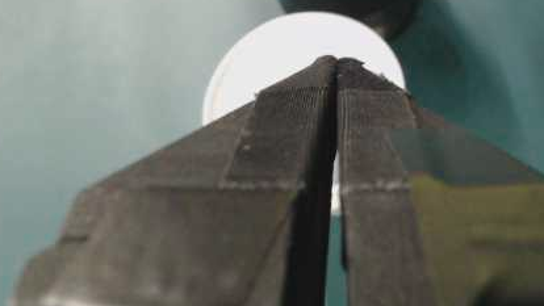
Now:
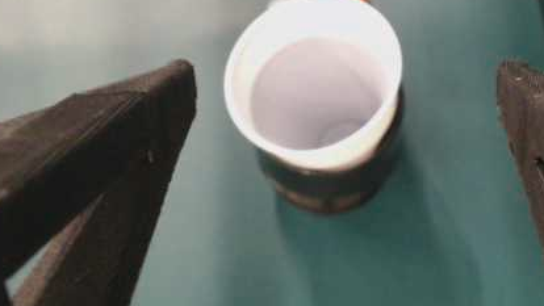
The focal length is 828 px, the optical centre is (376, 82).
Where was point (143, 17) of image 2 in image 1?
out of view
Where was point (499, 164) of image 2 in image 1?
out of view
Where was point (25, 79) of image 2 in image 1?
out of view
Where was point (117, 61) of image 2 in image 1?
out of view
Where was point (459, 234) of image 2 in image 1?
[504, 42]
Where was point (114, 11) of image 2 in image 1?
out of view
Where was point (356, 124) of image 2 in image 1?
out of view
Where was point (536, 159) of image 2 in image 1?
on the gripper
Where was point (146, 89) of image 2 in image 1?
on the gripper
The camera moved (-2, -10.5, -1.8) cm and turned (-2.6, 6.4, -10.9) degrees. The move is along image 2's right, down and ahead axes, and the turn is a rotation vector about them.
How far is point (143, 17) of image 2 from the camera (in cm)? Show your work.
Same point in image 1: out of view, so can't triangulate
Depth ~ 46.8 cm
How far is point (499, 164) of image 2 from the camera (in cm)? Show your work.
Same point in image 1: out of view, so can't triangulate
Depth ~ 43.1 cm
